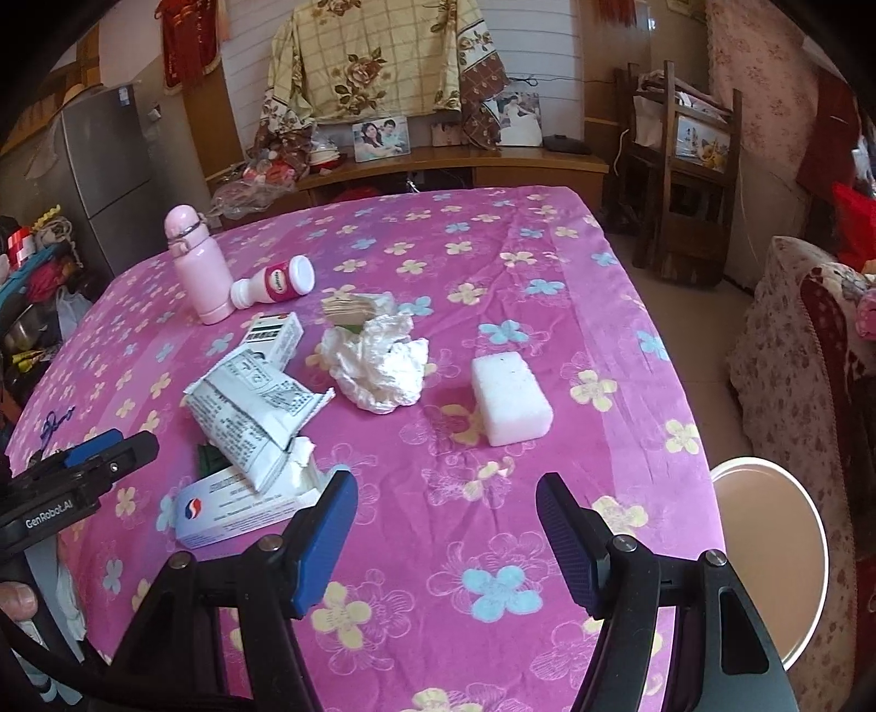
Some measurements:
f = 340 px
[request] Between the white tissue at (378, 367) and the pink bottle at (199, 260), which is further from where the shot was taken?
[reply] My answer is the pink bottle.
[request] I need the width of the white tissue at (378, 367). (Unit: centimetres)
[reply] I'd put it at 7.4 centimetres.
